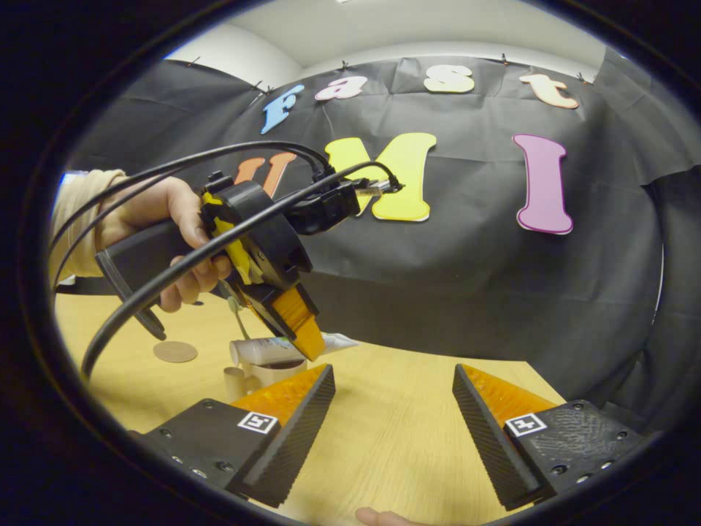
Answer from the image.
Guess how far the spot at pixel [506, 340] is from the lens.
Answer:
43.5 centimeters
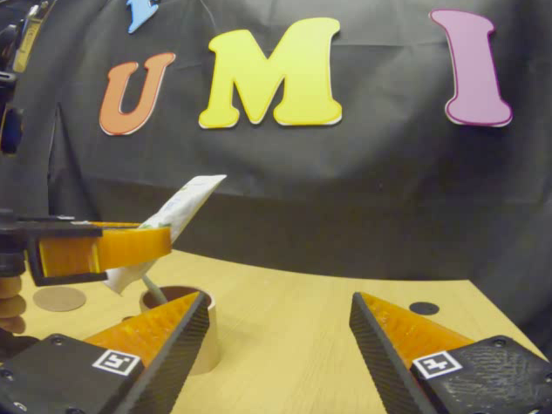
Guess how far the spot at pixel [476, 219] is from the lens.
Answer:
45.3 centimeters
